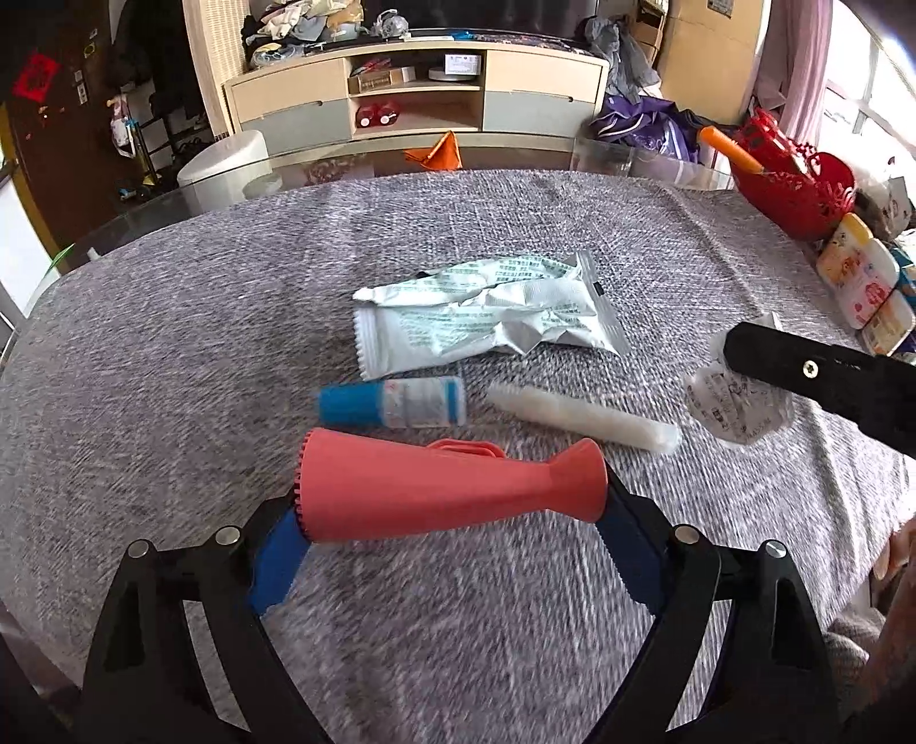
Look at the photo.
Question: Given the small blue-capped bottle, is the cabinet at x=417, y=97 down or up from it in the picture?
Answer: up

Question: If the white translucent tube stays put, does the cabinet at x=417, y=97 need a nudge closer to the camera or farther from the camera to meet it?
Answer: closer

Question: Given that the grey cloth at x=171, y=372 won't move, must the crumpled silver-green foil packet go left or right to reach it?
Answer: left

